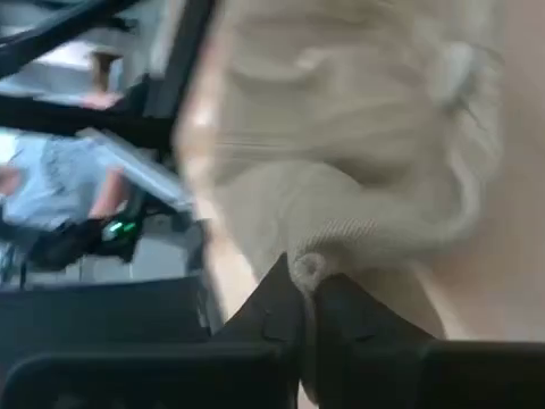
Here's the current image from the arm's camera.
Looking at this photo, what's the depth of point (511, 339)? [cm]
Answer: 13.4 centimeters
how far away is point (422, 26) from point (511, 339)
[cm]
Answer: 12.9 centimeters
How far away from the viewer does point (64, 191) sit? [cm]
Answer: 125.6 centimeters
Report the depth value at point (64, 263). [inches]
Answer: 22.4 inches
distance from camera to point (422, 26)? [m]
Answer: 0.158 meters
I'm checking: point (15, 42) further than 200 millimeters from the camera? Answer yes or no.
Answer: Yes
